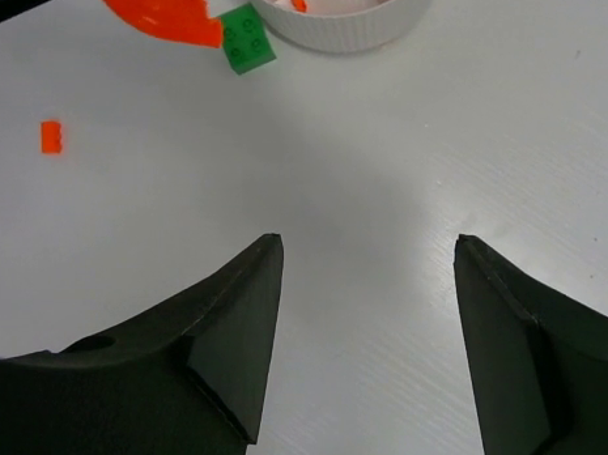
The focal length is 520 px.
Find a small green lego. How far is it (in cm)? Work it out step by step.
Position in the image: (246, 46)
Edge pixels: (233, 11), (255, 67)
Span in the image = √((255 − 233)² + (67 − 11)²) = 60 px
Real span ≈ 4.3 cm
Depth = focal length × real span / span in the image = 520 × 4.3 / 60 = 37.3 cm
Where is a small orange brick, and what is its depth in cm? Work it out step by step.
Position in the image: (51, 130)
Edge pixels: (51, 120), (51, 153)
Span in the image = 153 − 120 = 33 px
Real span ≈ 2.5 cm
Depth = focal length × real span / span in the image = 520 × 2.5 / 33 = 39.4 cm
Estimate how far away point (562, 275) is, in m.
0.365
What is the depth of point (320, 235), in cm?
37.2
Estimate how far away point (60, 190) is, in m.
0.380
